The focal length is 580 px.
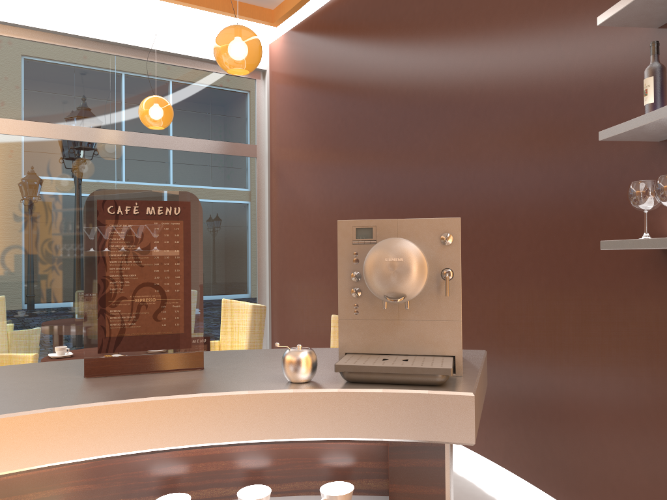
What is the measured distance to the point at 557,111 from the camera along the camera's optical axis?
115 inches

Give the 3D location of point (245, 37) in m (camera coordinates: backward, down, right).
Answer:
(-3.43, -1.26, -0.52)

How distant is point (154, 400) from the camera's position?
1072 millimetres

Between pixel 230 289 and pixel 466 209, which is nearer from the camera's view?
pixel 466 209

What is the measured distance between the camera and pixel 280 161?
6.40 m

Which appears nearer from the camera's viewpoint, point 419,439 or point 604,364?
point 419,439

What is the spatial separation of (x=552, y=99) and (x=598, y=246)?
2.74ft

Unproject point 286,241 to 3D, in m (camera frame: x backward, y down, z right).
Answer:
(-6.28, -0.10, -0.51)

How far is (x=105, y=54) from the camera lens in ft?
18.9

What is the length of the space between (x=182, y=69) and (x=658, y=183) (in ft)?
17.3

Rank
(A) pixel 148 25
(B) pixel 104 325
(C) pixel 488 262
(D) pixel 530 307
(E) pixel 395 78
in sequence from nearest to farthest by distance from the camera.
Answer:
(B) pixel 104 325 < (D) pixel 530 307 < (C) pixel 488 262 < (E) pixel 395 78 < (A) pixel 148 25

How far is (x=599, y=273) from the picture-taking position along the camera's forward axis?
263cm

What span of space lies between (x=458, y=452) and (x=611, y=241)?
2330mm

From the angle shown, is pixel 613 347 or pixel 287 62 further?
pixel 287 62

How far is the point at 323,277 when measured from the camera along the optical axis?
18.4 ft

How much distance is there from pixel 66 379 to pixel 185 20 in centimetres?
565

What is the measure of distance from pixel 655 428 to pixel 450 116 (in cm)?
235

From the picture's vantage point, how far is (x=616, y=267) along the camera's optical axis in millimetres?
2520

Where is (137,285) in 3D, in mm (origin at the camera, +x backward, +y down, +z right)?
(-1308, 80, -445)

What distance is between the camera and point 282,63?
636 centimetres

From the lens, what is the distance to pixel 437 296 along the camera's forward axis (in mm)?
1245

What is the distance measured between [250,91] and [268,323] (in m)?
2.66

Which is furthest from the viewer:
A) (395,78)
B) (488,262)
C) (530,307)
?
(395,78)
